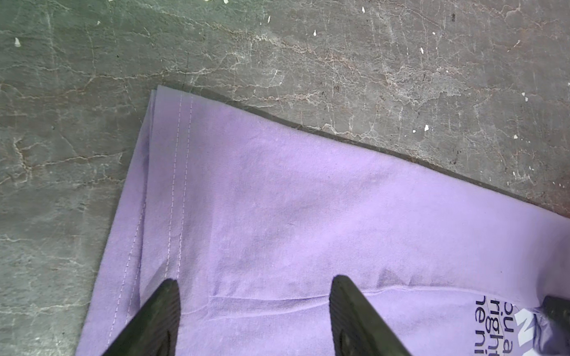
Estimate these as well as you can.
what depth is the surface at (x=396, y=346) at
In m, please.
0.067 m.

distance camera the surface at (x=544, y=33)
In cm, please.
36.9 cm.

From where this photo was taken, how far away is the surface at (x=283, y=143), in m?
0.192 m.

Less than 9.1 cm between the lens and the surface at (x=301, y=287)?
No.

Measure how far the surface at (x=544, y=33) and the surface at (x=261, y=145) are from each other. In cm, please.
41.9 cm.

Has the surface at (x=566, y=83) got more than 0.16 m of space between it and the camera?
Yes.

